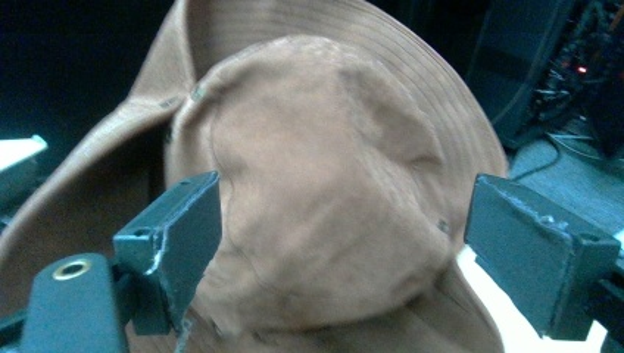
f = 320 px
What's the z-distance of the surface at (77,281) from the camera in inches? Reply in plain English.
Maybe 2.2 inches.

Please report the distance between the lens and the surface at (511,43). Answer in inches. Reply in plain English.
Maybe 48.3 inches.

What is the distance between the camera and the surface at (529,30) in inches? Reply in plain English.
Somewhere near 46.3 inches.

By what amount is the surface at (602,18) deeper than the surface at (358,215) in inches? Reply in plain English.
47.0 inches behind.

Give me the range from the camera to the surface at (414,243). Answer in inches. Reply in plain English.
The surface at (414,243) sits about 7.5 inches away.

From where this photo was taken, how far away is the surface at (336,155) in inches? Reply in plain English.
7.3 inches from the camera.

